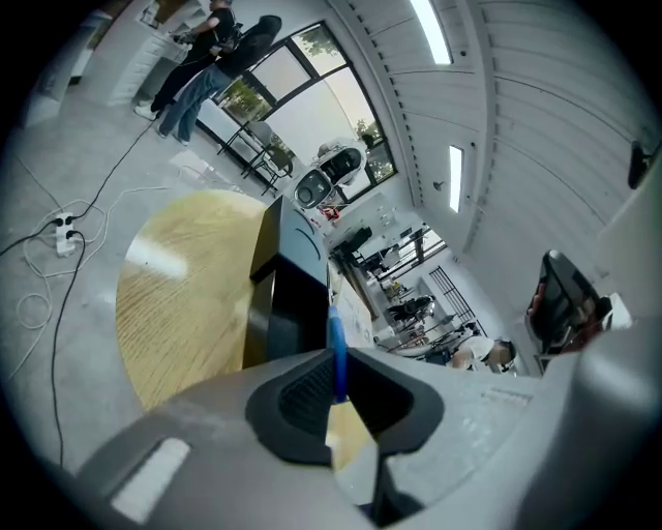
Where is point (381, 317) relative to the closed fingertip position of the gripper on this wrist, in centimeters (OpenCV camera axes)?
(104.1, 106.1, 323.2)

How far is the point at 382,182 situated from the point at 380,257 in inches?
92.48

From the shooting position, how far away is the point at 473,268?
2778mm

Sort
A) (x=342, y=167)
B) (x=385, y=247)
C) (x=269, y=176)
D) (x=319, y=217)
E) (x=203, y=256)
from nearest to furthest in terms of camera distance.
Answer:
(x=203, y=256) < (x=342, y=167) < (x=269, y=176) < (x=319, y=217) < (x=385, y=247)

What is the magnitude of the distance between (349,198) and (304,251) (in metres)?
3.792

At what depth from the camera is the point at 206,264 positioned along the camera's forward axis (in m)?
0.171

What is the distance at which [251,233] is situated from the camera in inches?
11.45

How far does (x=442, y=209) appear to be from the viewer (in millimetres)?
3099

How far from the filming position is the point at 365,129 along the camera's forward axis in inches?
98.63

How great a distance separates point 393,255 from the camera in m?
5.170

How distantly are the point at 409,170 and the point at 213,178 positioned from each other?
3.742 meters

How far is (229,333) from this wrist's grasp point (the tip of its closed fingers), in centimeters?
13.9

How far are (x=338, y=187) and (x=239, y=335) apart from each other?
3782 millimetres

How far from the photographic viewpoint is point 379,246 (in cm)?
434.7

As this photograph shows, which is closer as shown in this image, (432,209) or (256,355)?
(256,355)

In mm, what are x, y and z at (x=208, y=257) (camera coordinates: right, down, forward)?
(-172, -14, 179)

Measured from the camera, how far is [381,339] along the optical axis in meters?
2.747

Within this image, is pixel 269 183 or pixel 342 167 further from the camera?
pixel 269 183

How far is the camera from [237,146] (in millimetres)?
1895

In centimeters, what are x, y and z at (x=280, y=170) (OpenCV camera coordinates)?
(-89.9, -163.7, 229.4)

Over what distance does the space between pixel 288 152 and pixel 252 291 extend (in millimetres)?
3330

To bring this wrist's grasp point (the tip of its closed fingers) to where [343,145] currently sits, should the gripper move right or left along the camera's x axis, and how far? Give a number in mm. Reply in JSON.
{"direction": "right", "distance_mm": 90}

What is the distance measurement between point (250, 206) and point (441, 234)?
4.154 metres

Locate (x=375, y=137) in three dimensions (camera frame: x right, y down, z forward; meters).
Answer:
(0.869, -2.741, 2.652)

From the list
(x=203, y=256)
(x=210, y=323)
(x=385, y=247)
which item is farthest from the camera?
(x=385, y=247)

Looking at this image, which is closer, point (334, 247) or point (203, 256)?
point (203, 256)

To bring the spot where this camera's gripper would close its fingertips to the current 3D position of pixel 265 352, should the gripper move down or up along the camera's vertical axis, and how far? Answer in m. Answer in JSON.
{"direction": "down", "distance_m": 0.031}
